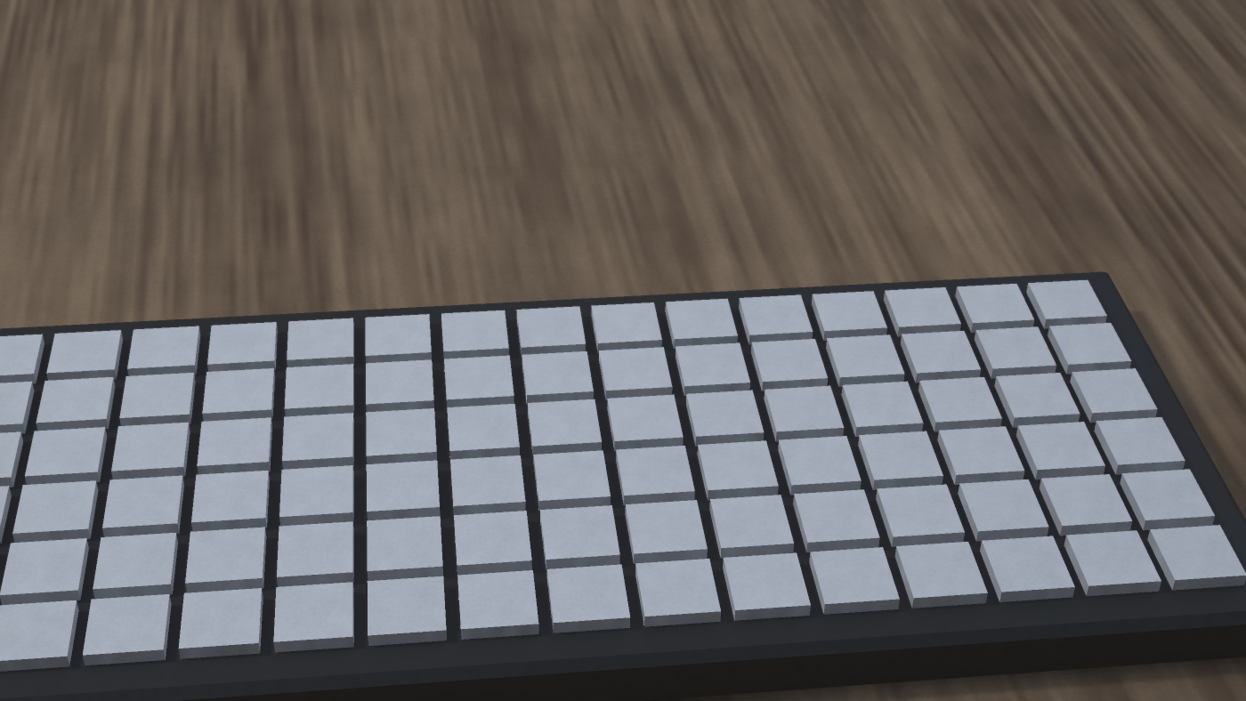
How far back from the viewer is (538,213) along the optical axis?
545 mm

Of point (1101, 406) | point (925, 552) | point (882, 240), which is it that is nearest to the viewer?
point (925, 552)

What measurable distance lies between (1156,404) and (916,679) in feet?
0.344

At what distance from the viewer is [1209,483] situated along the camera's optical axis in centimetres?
43.4

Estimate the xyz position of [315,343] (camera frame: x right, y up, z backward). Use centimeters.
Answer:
(-7.6, 0.2, -46.5)

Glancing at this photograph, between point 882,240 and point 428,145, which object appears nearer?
point 882,240

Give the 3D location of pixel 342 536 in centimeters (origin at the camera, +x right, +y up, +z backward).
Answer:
(-6.1, -4.0, -41.0)

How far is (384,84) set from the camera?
0.604 metres

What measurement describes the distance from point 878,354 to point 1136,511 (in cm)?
7.5

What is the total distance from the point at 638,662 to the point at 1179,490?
13.3 cm

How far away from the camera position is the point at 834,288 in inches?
19.41

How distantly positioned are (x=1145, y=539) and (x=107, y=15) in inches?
15.58

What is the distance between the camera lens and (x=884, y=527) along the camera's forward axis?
1.376 feet

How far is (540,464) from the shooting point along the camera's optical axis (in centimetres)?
43.0

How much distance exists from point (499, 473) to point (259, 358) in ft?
0.241

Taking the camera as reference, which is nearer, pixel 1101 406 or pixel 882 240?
pixel 1101 406

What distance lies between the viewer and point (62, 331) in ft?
1.550

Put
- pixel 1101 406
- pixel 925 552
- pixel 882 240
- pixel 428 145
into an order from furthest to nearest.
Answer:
1. pixel 428 145
2. pixel 882 240
3. pixel 1101 406
4. pixel 925 552

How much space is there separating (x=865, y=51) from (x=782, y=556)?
267 millimetres

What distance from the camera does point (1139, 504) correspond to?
423 mm

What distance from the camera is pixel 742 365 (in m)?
0.461

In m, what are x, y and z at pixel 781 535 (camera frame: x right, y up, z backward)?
(0.035, -0.040, -0.413)
